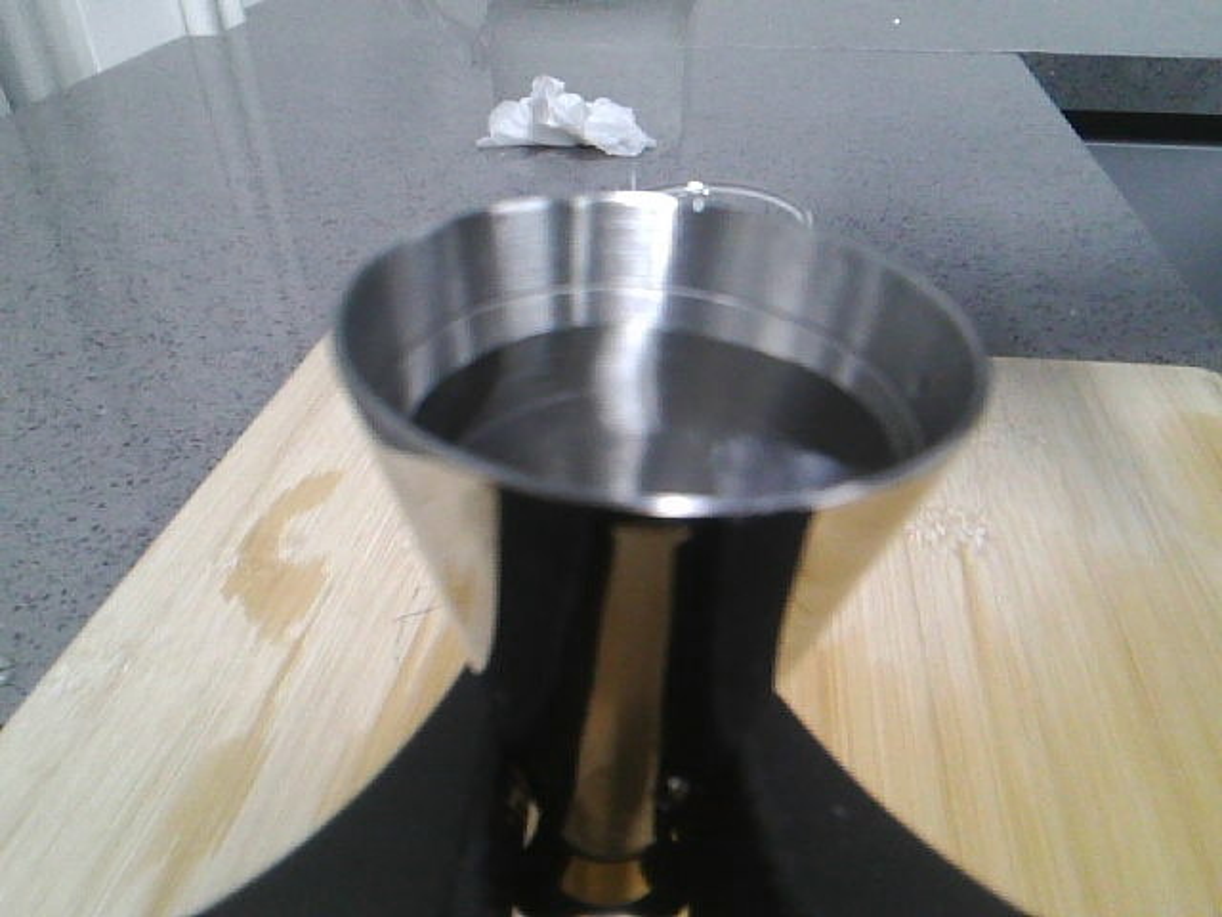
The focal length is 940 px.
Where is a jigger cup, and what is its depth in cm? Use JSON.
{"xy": [659, 419], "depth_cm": 9.2}
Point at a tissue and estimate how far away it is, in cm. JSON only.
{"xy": [554, 115], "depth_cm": 49.0}
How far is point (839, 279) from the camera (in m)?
0.082
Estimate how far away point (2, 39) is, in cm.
59.5
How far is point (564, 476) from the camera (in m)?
0.091
